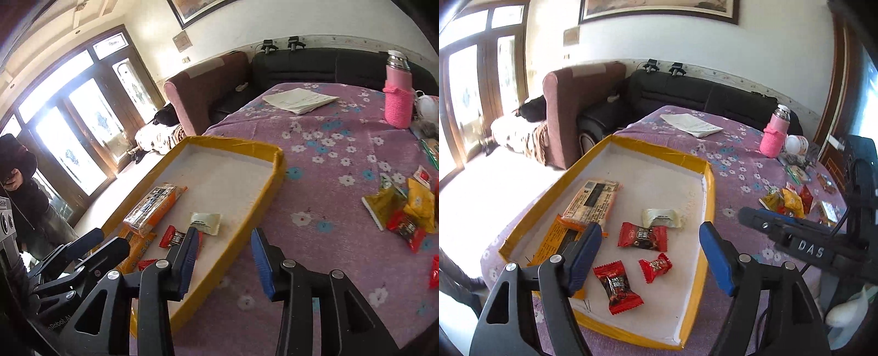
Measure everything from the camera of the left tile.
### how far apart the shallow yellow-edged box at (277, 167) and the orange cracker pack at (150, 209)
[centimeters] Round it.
20 centimeters

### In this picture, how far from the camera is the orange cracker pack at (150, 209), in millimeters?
249 millimeters

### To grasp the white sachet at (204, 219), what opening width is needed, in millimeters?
27 millimeters

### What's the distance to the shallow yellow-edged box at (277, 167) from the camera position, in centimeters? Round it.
22 centimeters

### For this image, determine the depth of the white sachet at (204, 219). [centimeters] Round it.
22 centimeters

